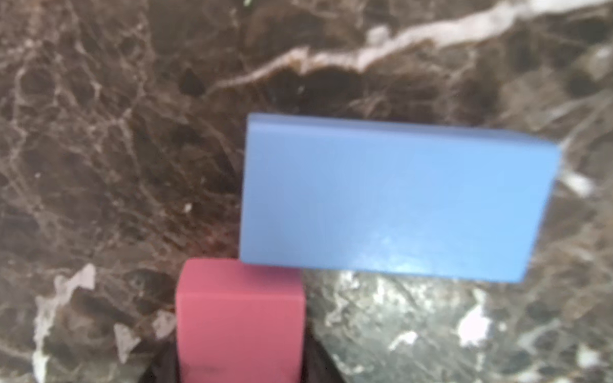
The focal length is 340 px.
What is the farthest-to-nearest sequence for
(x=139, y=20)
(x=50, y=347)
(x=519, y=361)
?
(x=519, y=361) > (x=50, y=347) > (x=139, y=20)

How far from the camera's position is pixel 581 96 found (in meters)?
0.089

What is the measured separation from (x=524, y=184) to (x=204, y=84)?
2.67 inches

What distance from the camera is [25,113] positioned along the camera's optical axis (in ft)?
0.225

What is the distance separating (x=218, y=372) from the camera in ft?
0.263

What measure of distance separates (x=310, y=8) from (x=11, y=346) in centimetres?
11.7

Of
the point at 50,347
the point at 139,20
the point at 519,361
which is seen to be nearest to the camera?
the point at 139,20

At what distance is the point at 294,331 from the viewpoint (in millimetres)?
80

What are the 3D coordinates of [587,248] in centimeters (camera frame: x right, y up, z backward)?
(6.8, -1.3, -10.2)

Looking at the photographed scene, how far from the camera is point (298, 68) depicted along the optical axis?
7.6 centimetres

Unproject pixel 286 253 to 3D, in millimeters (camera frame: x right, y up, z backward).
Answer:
(-5, -12, -74)

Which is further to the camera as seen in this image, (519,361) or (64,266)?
(519,361)

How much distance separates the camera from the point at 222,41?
2.81 inches

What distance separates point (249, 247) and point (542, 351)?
89 millimetres

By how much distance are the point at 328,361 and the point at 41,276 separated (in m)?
0.077

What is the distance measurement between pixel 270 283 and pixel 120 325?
47 millimetres

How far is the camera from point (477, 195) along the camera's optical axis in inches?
2.97

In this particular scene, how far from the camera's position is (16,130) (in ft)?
0.227

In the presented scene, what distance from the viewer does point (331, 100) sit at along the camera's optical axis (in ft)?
0.261

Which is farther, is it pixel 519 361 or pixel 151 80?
pixel 519 361

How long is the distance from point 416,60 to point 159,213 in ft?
0.225

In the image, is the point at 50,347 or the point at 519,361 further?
the point at 519,361

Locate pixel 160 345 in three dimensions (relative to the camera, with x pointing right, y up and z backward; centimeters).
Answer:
(-4.2, -4.1, -9.4)
